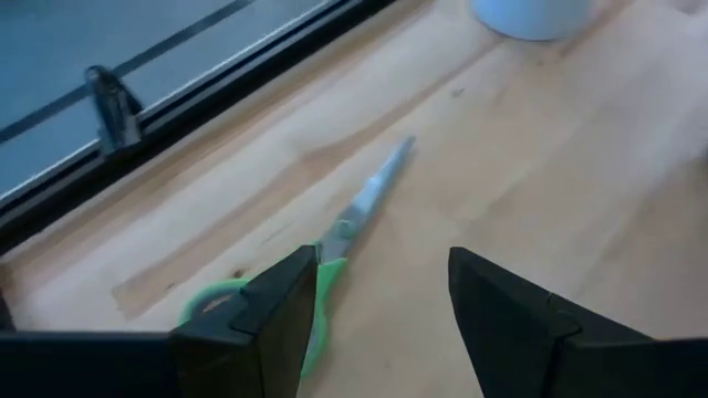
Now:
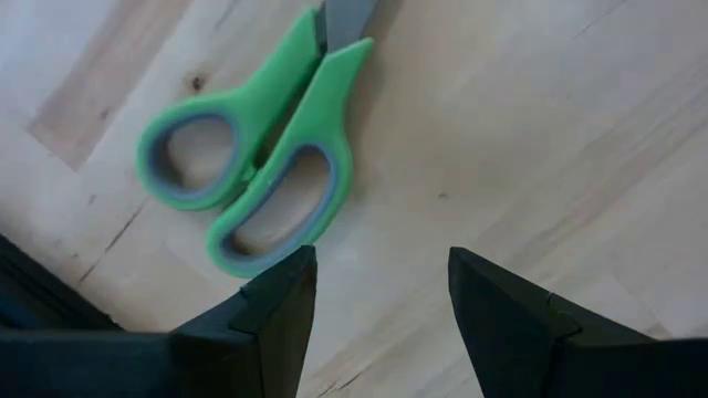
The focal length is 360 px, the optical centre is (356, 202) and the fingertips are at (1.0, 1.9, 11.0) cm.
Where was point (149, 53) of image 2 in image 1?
[216, 254]
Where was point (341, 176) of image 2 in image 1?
[319, 334]
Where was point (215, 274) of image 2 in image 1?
out of view
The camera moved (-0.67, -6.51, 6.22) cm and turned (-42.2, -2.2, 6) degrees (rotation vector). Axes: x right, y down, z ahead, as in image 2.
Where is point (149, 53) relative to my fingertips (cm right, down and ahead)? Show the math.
Same point in image 1: (216, 254)
Lens distortion: small
With the camera's turn undone = (216, 254) rotated by (42.2, 2.2, -6) degrees = (201, -20)
Parallax in y = -20 - 53 = -73 px
Pixels from centre = -20 - 202 = -222 px
Depth = (focal length * move down - pixels from centre * move ahead) / parallax = (360 * (-6.51) - (-222) * 6.22) / (-73) = (-2343.6 - (-1380.84)) / (-73) = -962.76 / (-73) = 13.2 cm
Right of the camera = (x - centre x) * depth / focal length = (149 - 356) * 13.2 / 360 = -7.6 cm
Down from the camera = (y - centre y) * depth / focal length = (53 - 202) * 13.2 / 360 = -5.5 cm
From the fingertips = (right, down, depth) - fingertips = (-7.6, -5.5, 13.2) - (1.0, 1.9, 11.0) = (-8.6, -7.4, 2.2) cm
Between the fingers? no
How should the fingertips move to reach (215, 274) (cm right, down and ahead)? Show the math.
Same point in image 1: out of view, so can't triangulate
Estimated depth: about 16.3 cm
Right of the camera = (x - centre x) * depth / focal length = (215 - 356) * 16.3 / 360 = -6.4 cm
Down from the camera = (y - centre y) * depth / focal length = (274 - 202) * 16.3 / 360 = 3.3 cm
From the fingertips = (right, down, depth) - fingertips = (-6.4, 3.3, 16.3) - (1.0, 1.9, 11.0) = (-7.4, 1.4, 5.3) cm
Between the fingers? no
